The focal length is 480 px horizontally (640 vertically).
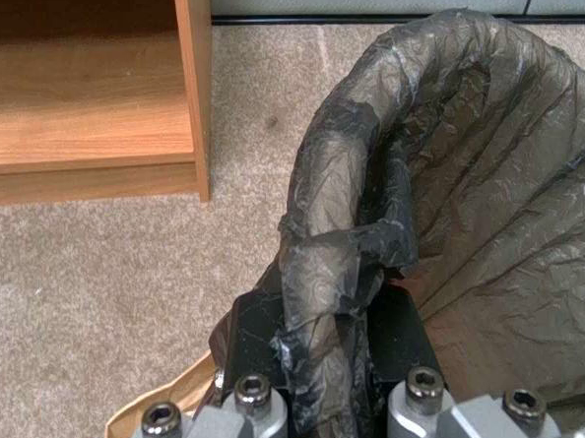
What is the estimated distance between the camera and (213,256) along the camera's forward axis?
606 millimetres

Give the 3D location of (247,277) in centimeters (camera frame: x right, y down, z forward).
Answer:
(-5.6, 5.5, 59.5)

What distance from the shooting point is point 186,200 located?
2.133ft

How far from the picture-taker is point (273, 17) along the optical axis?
859mm

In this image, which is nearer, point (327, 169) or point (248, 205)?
point (327, 169)

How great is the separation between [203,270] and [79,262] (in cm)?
15.7

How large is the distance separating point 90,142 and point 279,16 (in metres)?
0.396

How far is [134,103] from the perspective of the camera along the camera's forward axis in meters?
0.642

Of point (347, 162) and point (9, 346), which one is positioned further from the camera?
point (9, 346)

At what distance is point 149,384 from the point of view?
1.701 ft

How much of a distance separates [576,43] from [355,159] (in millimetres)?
908

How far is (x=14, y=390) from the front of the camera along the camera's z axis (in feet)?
1.660

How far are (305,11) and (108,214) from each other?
0.440m

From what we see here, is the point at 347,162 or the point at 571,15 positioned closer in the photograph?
the point at 347,162

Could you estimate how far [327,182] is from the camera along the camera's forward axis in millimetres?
122

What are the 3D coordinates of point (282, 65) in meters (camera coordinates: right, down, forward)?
(-0.018, -0.189, 0.801)

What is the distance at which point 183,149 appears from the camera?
604 mm

